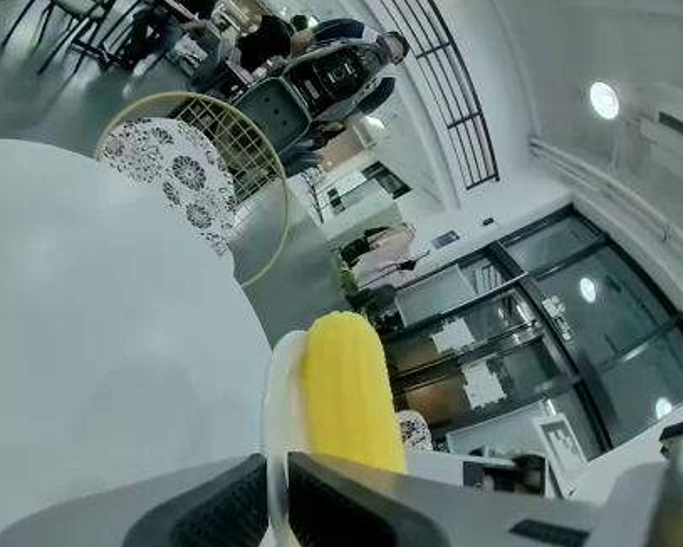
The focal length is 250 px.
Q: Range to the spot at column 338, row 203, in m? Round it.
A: 5.7
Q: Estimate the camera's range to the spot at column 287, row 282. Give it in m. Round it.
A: 2.2
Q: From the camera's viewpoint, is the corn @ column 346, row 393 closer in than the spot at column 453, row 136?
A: yes
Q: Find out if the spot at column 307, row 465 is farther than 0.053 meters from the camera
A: yes
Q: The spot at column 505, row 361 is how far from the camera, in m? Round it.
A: 3.0
